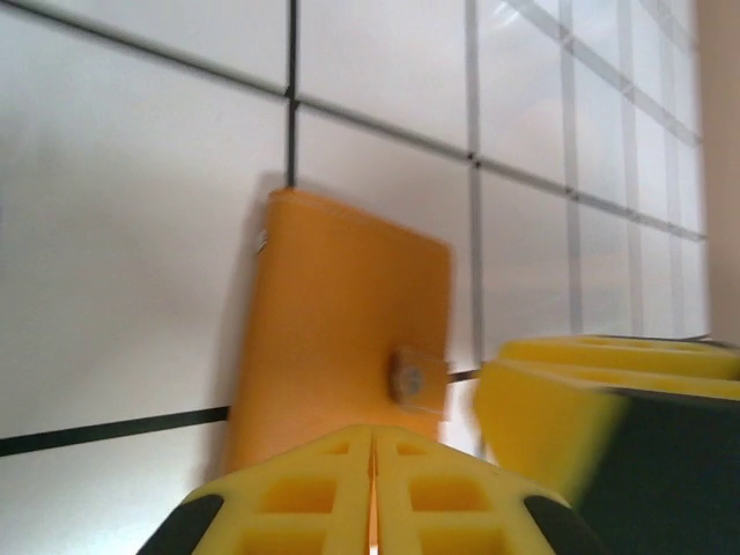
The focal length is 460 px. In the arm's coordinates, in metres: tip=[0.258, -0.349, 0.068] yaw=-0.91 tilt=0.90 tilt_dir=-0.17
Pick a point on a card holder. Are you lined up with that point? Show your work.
Card holder: pixel (335, 335)
Spot straight below the gripper: (266, 415)
Gap right in the image ≈ 0.022 m
Gap up in the image ≈ 0.022 m
Image right, in the arm's axes = (cos(yaw), sin(yaw)) = (cos(-0.91), sin(-0.91)) = (0.614, -0.790)
Image up, in the arm's axes = (-sin(yaw), cos(yaw)) = (0.790, 0.614)
Move = gap right × image right + gap up × image up = 0.022 × (0.614, -0.790) + 0.022 × (0.790, 0.614) = (0.031, -0.004) m
Target = tip + move = (0.258, -0.349) + (0.031, -0.004) = (0.289, -0.353) m
Distance to move = √(0.031² + (-0.004)²) = 0.031 m
Lined up (within 0.02 m)? 0.031 ≥ 0.02, so no
